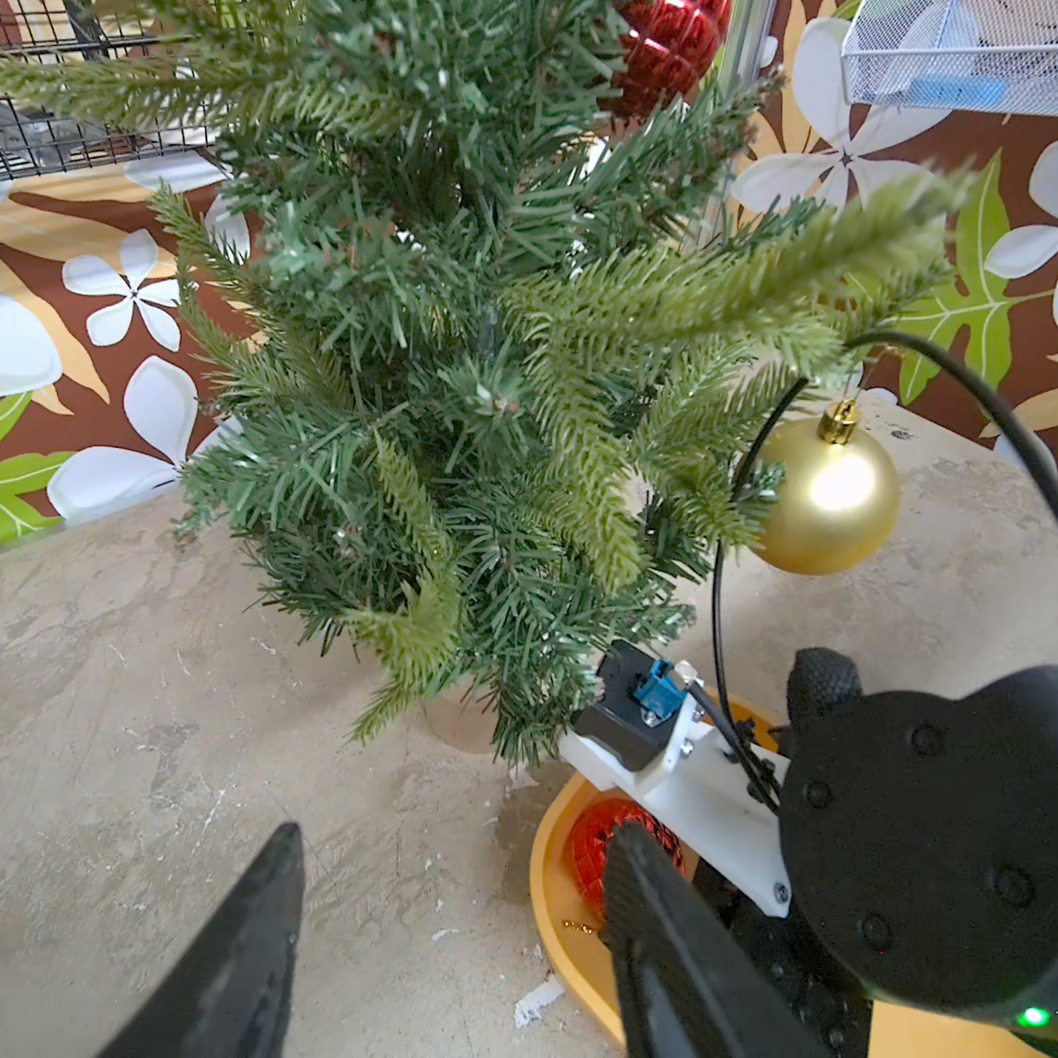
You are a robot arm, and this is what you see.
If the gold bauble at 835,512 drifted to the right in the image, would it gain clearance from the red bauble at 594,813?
yes
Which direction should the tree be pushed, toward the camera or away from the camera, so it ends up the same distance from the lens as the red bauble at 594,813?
away from the camera
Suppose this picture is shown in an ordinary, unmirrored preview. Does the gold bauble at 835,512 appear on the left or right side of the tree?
right
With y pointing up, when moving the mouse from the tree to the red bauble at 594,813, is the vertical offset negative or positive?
negative
